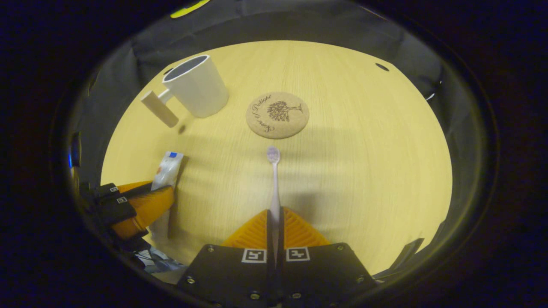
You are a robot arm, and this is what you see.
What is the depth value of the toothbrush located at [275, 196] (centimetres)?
15.5
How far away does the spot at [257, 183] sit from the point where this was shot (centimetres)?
16.8
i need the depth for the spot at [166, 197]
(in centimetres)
14.1
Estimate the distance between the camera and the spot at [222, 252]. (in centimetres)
6.9
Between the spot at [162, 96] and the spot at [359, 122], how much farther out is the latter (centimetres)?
4.9
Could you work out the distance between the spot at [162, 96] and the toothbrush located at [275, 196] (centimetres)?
21.6
